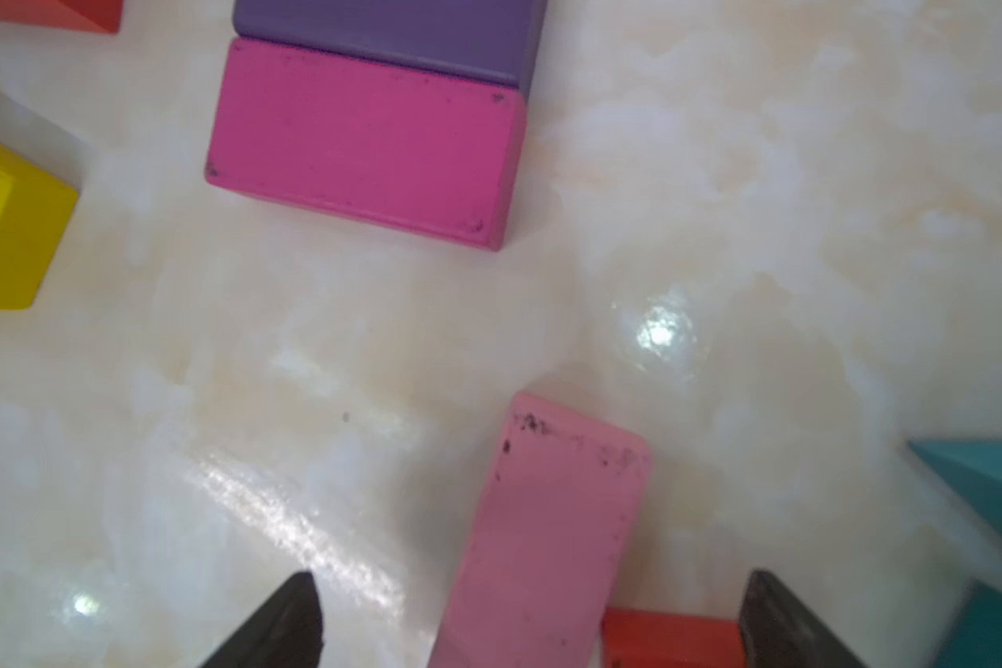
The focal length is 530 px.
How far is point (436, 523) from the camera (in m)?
0.12
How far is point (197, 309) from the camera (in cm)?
12.3
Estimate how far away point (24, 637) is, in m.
0.13
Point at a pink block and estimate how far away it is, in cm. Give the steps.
Pixel: (512, 651)
Edges: (463, 562), (605, 607)
Span in the image = sqrt((605 - 463)^2 + (607 - 562)^2) = 149 px
Actual span: about 2.8 cm
Depth = focal length * actual span / span in the image = 530 * 2.8 / 149 = 10.0 cm
